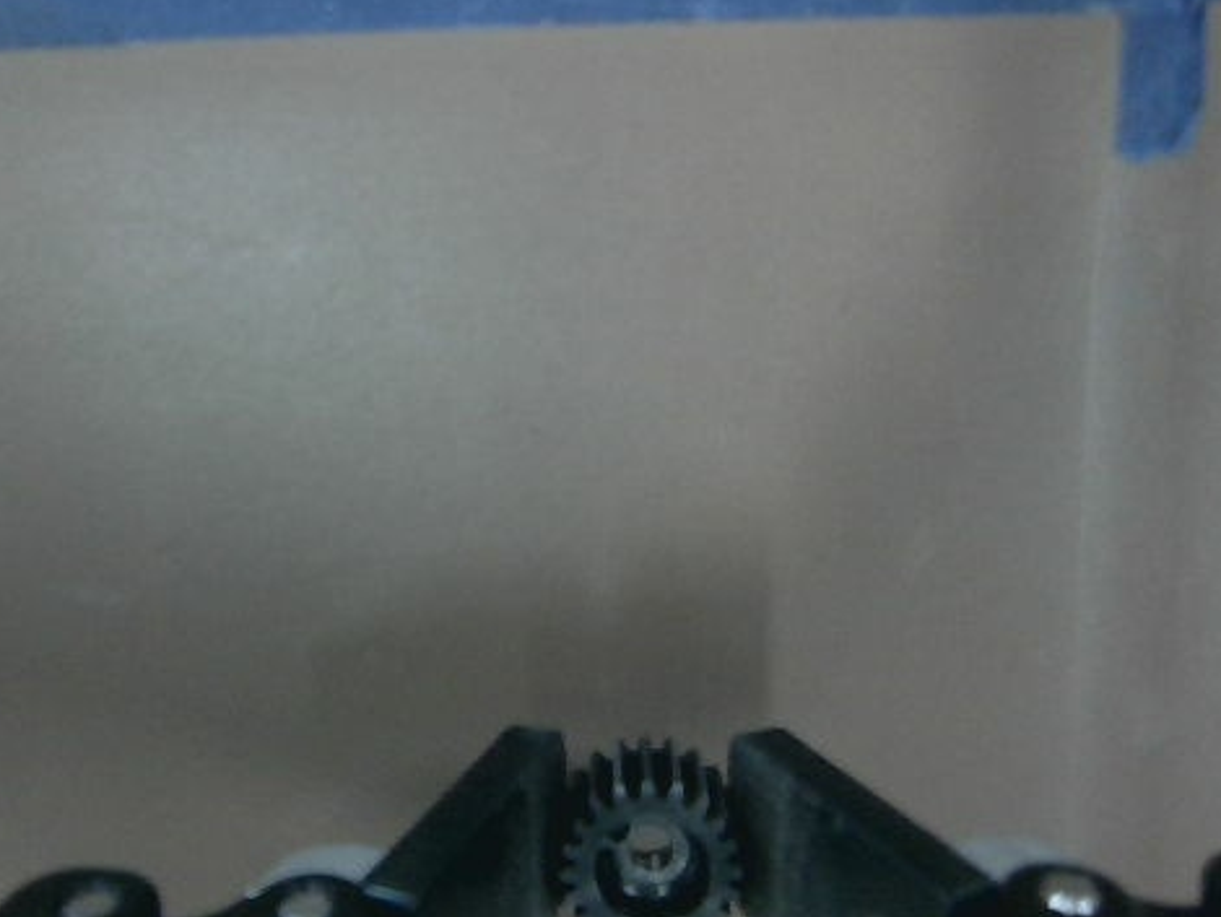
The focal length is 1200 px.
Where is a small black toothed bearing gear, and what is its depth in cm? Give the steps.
Location: (653, 871)
Opposite edges: (567, 844), (733, 844)
Apparent span = 733 - 567 = 166 px
Real span ~ 1.9 cm
Distance from the camera = focal length * real span / apparent span = 1200 * 1.9 / 166 = 13.7 cm
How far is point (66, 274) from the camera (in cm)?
15.3
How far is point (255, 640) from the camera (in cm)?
16.0
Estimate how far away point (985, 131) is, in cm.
14.7
